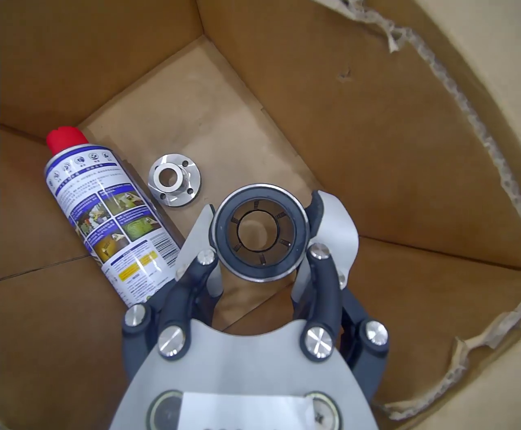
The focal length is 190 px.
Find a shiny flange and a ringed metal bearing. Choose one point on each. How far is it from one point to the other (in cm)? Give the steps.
Shiny flange: pixel (175, 180), depth ≈ 21.0 cm
Ringed metal bearing: pixel (222, 238), depth ≈ 10.0 cm
Offset across the image ≈ 8.4 cm
Depth offset = 21.0 - 10.0 = 11.0 cm
Straight-line distance = sqrt(offset across the image^2 + depth offset^2) = sqrt(8.4^2 + 11.0^2) = 13.8 cm
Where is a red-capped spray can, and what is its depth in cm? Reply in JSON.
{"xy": [109, 215], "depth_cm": 14.8}
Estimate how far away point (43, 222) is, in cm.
14.5
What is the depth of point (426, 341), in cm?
7.7
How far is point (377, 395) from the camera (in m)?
0.071
